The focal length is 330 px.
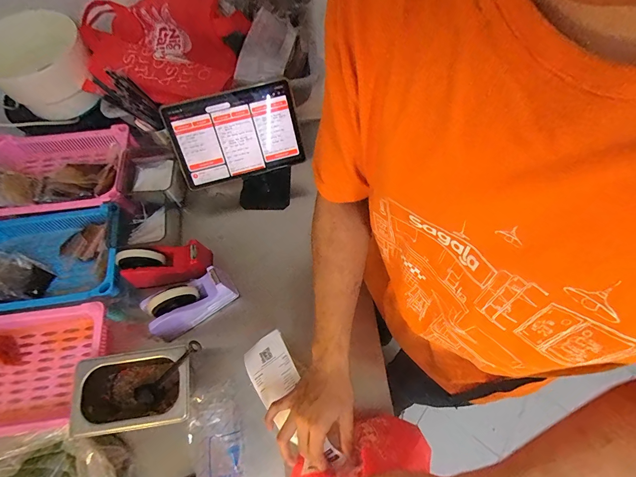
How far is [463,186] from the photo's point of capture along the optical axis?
9.46 inches

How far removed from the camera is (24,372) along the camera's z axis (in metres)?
0.582

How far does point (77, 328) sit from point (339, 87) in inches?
25.29

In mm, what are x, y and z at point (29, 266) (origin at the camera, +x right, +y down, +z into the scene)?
(-568, 54, 644)

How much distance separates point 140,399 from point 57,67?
2.308ft

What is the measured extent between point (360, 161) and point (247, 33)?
1.710 feet

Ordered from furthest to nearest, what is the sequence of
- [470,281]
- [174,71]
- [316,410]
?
[174,71] → [316,410] → [470,281]

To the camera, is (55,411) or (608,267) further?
(55,411)

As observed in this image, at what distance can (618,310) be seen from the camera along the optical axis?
198mm

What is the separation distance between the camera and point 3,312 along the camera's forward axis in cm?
57.7

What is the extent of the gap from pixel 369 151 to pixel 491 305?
7.11 inches

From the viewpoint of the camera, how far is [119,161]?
2.245 ft

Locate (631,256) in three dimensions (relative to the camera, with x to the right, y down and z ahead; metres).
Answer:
(0.174, 0.010, 0.181)

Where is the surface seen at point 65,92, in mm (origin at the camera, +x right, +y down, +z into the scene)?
(-606, -350, 783)

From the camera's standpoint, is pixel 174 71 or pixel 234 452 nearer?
pixel 234 452

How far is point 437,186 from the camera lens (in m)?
0.259

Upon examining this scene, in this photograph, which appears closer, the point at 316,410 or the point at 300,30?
the point at 316,410

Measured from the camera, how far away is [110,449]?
52.4cm

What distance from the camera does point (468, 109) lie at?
207 mm

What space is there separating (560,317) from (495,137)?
0.141m

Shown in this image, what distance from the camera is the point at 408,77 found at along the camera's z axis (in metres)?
0.231

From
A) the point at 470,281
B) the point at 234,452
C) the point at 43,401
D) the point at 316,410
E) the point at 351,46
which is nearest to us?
the point at 351,46

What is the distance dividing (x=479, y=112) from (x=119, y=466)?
0.680 metres
